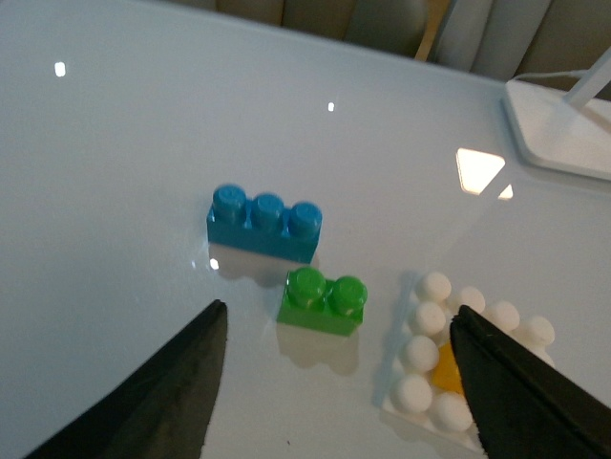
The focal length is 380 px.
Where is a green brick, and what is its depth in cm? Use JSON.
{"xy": [319, 303], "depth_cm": 28.2}
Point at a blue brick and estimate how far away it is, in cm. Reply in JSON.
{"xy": [258, 225], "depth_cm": 30.9}
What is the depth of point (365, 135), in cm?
47.8
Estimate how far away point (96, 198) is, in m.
0.360
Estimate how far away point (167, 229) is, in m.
0.350
